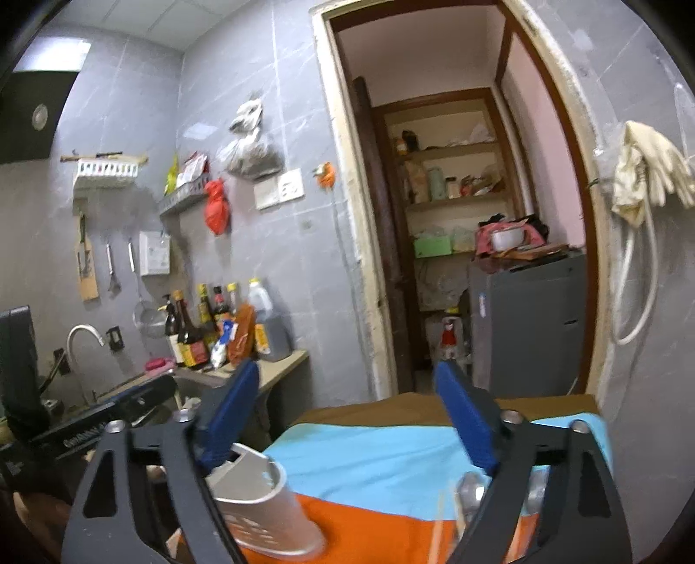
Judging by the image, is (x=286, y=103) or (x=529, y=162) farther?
(x=529, y=162)

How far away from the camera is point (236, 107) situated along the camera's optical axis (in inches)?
29.79

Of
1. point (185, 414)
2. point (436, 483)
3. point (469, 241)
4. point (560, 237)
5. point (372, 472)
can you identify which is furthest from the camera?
point (469, 241)

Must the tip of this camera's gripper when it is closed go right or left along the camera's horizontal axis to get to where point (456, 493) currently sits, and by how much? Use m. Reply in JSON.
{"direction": "right", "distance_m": 0.132}

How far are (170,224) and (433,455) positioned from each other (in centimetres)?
116.5

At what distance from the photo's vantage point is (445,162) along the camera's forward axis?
1.76 m

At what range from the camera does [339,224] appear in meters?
0.72

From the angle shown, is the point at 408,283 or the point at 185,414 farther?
the point at 408,283

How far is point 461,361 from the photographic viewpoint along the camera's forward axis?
1.56 meters

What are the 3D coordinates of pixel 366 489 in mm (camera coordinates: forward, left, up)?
(266, -27, -251)

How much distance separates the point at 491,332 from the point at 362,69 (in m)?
2.15

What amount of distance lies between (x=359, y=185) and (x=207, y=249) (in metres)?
0.62

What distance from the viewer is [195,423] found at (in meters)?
0.07

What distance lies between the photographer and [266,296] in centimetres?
76.9

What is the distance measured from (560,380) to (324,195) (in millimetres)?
1243

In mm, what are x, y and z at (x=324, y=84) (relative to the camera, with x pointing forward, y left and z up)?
(639, 62, 630)

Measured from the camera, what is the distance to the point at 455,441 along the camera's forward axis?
0.30 meters

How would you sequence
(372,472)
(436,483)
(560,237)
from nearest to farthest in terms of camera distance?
(436,483) → (372,472) → (560,237)

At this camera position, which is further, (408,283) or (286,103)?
(408,283)

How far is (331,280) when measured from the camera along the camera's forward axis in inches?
29.79

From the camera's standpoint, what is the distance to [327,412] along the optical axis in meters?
0.45

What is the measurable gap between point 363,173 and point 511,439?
0.75 meters

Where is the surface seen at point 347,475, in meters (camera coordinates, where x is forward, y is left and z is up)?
(0.293, -0.004, -0.248)

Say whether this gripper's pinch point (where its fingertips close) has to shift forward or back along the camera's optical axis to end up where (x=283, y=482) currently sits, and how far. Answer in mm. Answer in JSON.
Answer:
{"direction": "forward", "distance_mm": 40}

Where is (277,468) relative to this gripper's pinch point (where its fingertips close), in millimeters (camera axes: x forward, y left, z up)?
(56, 59, -116)

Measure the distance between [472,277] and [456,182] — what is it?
0.92m

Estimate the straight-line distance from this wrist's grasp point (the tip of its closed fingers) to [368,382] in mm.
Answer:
699
